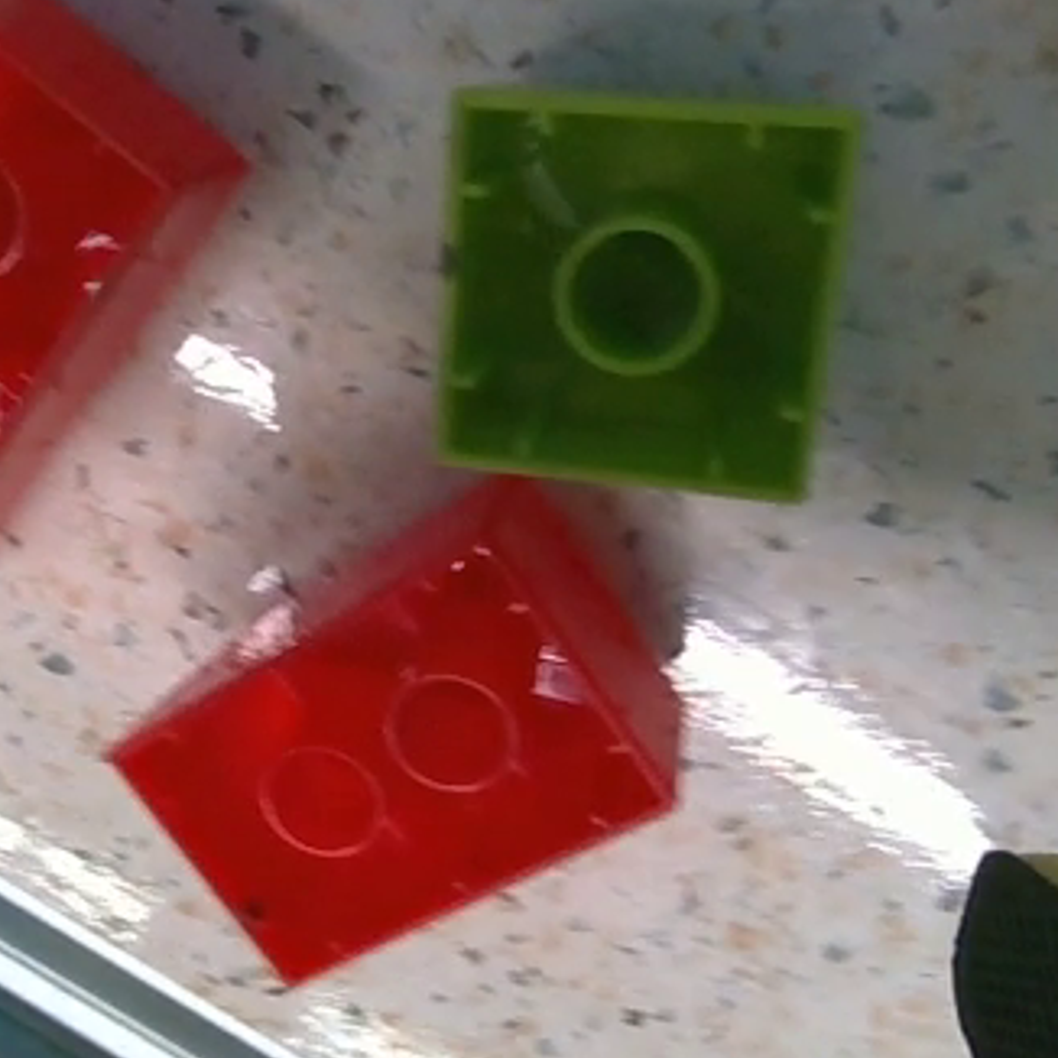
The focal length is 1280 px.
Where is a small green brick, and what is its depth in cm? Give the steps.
Pixel: (647, 248)
Opposite edges: (450, 282), (832, 305)
Span in the image = sqrt((832 - 450)**2 + (305 - 282)**2) = 383 px
Real span ~ 3.0 cm
Distance from the camera = focal length * real span / span in the image = 1280 * 3.0 / 383 = 10.0 cm
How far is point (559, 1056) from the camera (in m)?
0.155
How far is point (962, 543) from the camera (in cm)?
12.5
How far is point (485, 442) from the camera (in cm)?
10.9
